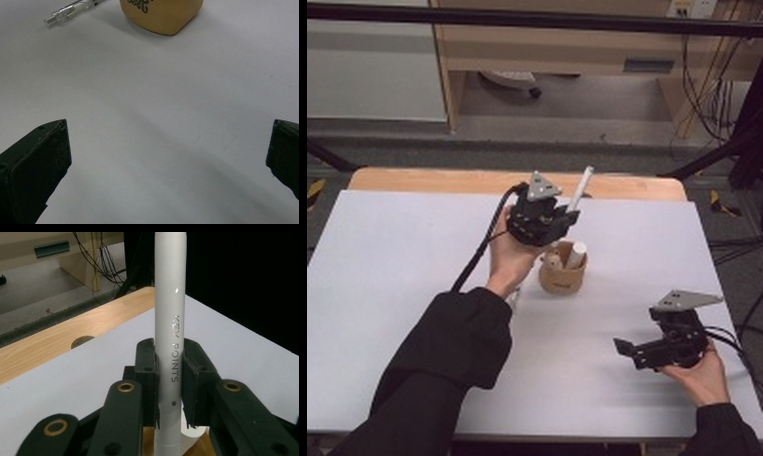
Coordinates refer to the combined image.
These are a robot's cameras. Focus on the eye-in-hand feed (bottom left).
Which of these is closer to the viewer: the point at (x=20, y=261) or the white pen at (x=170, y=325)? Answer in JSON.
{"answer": "white pen at (x=170, y=325)"}
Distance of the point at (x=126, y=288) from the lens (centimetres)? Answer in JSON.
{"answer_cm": 134.4}
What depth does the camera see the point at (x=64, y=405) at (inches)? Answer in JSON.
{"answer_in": 10.0}
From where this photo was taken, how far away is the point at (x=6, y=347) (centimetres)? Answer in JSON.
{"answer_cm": 34.0}
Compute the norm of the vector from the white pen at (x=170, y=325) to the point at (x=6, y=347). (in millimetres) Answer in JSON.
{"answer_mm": 358}
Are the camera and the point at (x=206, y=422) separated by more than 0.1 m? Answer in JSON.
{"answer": false}
